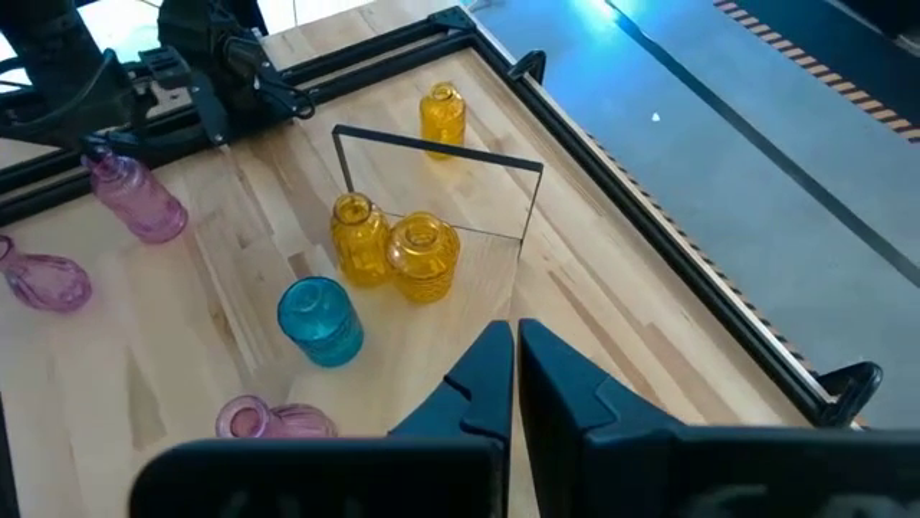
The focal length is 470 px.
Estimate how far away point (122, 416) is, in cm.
48.1
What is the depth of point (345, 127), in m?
0.44
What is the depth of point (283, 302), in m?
0.40
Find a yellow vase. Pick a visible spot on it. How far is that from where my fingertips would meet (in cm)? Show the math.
Where the fingertips would meet: at (513, 338), depth ≈ 10.9 cm
Yellow vase: at (360, 220), depth ≈ 43.0 cm
Ahead = object depth - fingertip depth = 43.0 - 10.9 = 32.1 cm
Right of the fingertips ≈ -11.0 cm
Down from the fingertips ≈ -5.4 cm
Total distance = √(ahead² + right² + down²) = √(32.1² + (-11.0)² + (-5.4)²) = 34.4 cm
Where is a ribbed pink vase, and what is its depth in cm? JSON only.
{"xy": [247, 419], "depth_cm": 31.2}
